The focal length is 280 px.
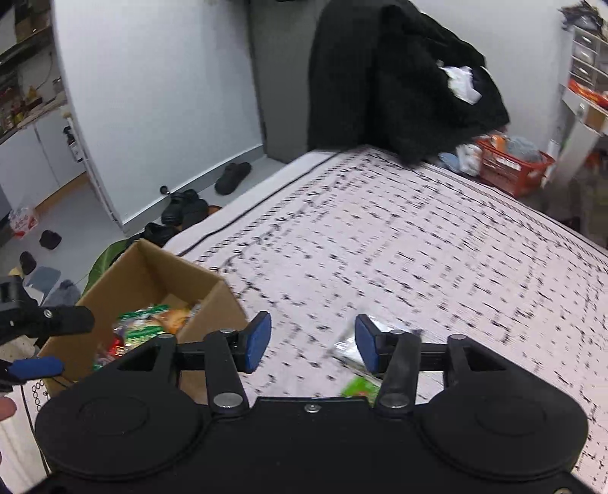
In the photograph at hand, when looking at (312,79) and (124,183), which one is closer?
(312,79)

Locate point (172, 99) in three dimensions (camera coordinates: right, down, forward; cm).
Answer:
(-61.1, -65.8, 100.2)

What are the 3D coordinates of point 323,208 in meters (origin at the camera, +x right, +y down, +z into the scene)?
(0.016, -0.061, 0.415)

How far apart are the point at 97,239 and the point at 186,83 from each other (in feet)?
2.865

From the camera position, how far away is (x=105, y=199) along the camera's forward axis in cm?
110.6

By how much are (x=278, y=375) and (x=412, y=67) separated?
0.525 m

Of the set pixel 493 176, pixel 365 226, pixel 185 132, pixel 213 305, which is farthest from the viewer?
pixel 185 132

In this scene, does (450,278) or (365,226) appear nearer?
(450,278)

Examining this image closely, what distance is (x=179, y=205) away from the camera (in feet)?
3.721

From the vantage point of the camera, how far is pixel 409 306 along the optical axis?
11.36 inches

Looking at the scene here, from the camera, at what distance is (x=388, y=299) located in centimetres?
30.0

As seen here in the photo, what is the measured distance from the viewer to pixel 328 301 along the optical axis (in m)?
0.308

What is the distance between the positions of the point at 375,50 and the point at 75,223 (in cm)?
177.5

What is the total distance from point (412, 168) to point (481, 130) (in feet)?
0.844

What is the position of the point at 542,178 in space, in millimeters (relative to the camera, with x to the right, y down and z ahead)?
(493, -153, 444)

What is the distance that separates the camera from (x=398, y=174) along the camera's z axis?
46.3 cm

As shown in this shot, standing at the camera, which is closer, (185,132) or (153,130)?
(153,130)

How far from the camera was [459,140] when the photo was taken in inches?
20.26

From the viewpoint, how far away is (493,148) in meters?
0.411

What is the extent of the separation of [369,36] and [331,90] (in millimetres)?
128

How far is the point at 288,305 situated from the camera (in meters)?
0.307

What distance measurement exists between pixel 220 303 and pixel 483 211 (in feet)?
1.292

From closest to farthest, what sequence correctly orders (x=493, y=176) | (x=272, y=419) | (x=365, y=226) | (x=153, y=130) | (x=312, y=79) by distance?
(x=272, y=419) → (x=365, y=226) → (x=493, y=176) → (x=312, y=79) → (x=153, y=130)
